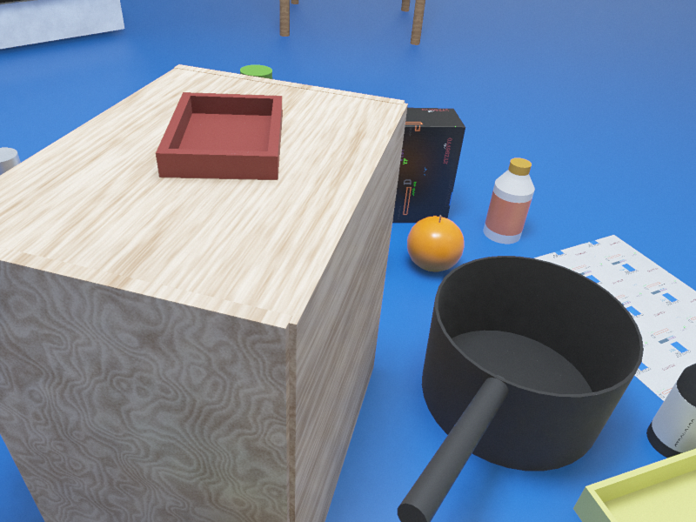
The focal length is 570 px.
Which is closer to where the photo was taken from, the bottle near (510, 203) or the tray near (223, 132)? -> The tray.
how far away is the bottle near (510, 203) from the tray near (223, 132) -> Around 21 inches.
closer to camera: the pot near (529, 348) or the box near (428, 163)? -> The pot.
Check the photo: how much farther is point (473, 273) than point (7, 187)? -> Around 12 inches.
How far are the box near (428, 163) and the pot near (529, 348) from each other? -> Around 12 inches.
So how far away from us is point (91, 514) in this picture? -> Around 16 inches.
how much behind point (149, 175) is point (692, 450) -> Around 8 inches.
